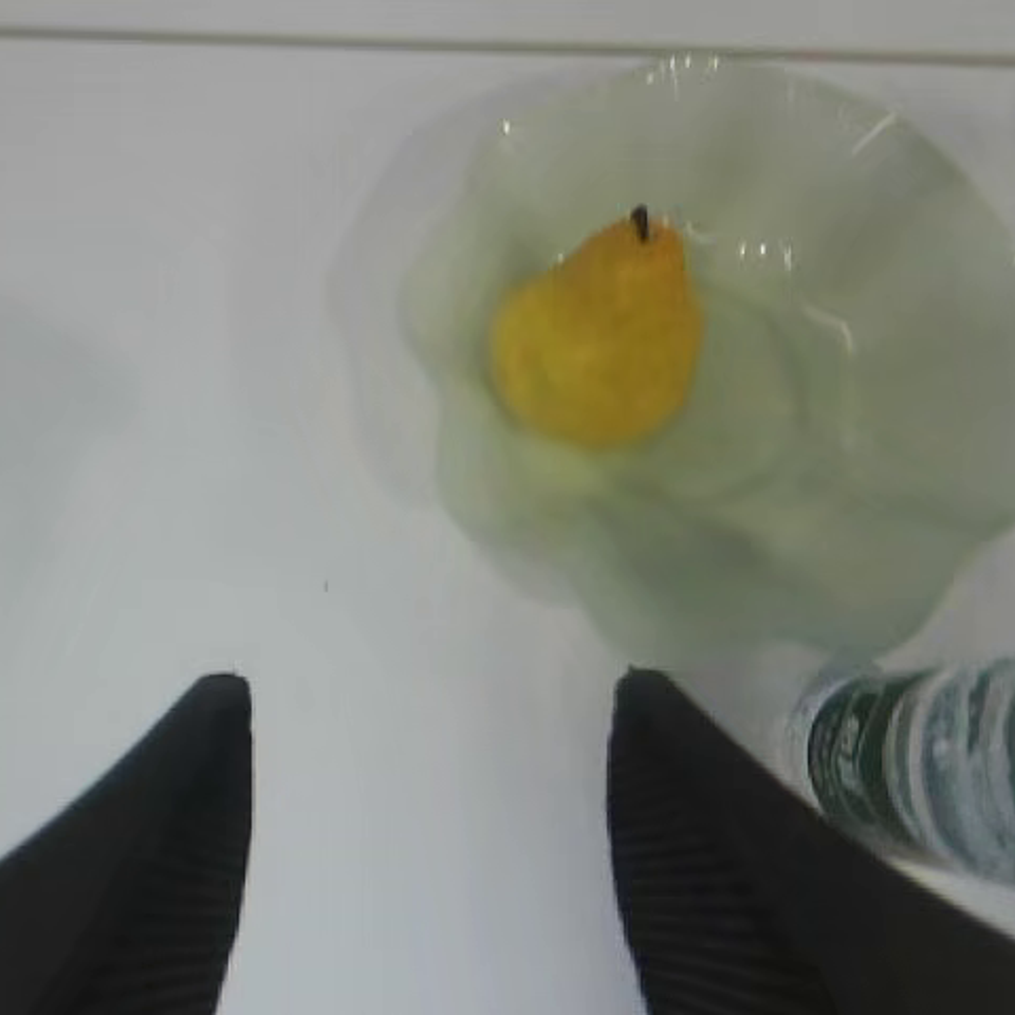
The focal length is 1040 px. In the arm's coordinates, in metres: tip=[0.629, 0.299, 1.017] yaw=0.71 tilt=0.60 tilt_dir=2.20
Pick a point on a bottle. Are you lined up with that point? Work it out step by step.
Bottle: pixel (954, 766)
Spot straight below the gripper: (383, 729)
Error right in the picture ≈ 0.135 m
Error up in the picture ≈ -0.007 m
Picture right, in the arm's axes = (cos(yaw), sin(yaw)) = (cos(0.71), sin(0.71)) = (0.758, 0.652)
Picture up, in the arm's axes = (-sin(yaw), cos(yaw)) = (-0.652, 0.758)
Move = error right × picture right + error up × picture up = 0.135 × (0.758, 0.652) + (-0.007) × (-0.652, 0.758) = (0.107, 0.083) m
New position = tip + move = (0.629, 0.299) + (0.107, 0.083) = (0.736, 0.382) m
Distance to move = √(0.107² + 0.083²) = 0.135 m
Lined up (within 0.02 m)? 0.135 ≥ 0.02, so no
